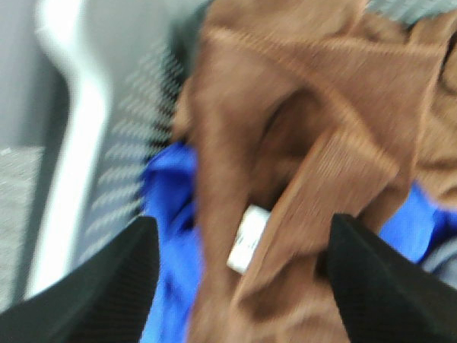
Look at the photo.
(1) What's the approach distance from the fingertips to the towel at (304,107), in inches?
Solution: 3.8
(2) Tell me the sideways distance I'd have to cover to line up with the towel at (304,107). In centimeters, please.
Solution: 3.5 right
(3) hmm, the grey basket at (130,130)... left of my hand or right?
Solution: left
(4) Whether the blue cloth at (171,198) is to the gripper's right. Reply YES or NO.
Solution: NO
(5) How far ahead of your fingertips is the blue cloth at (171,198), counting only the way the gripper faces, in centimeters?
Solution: 8.9
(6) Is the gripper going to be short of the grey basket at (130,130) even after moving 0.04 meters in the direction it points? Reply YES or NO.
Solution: YES
